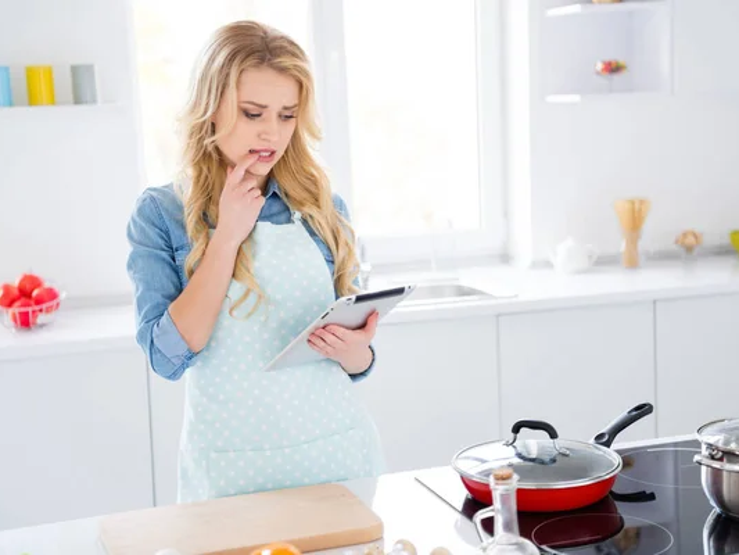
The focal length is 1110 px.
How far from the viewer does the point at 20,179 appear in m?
3.49

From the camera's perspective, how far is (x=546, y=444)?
171 cm

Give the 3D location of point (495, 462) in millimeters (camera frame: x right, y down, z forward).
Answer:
(189, 277, 1660)

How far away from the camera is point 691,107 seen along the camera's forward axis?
409 centimetres

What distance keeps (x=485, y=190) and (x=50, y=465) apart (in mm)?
1894

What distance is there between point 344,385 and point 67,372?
4.01 feet

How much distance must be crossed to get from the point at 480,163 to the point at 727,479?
8.75 feet

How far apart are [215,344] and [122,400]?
116cm

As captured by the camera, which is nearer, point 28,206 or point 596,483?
point 596,483

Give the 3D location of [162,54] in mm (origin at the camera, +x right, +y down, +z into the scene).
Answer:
(-679, -732, 3652)

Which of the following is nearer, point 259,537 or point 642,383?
point 259,537

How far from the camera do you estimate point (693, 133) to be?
4.11 m

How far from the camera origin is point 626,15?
395 centimetres

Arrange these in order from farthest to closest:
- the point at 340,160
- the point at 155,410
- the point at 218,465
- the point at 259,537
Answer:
the point at 340,160 > the point at 155,410 > the point at 218,465 > the point at 259,537

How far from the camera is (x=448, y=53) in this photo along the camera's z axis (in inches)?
158

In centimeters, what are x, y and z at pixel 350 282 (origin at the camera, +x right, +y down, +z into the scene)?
(-4, 1, 216)

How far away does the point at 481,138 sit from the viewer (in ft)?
13.3

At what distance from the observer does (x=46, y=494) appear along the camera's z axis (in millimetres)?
3011

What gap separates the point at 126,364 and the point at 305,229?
3.63 feet

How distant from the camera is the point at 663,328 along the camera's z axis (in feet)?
11.4

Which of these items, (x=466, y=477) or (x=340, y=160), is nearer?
(x=466, y=477)

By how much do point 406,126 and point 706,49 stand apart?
107cm

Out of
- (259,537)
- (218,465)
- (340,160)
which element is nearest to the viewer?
(259,537)
